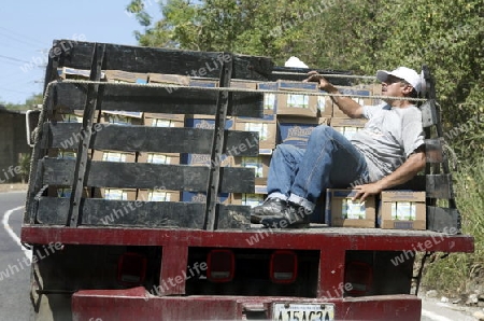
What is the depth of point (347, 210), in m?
4.930
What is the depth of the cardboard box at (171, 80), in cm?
517.6
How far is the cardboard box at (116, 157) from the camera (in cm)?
472.7
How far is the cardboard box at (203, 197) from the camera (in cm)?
531.2
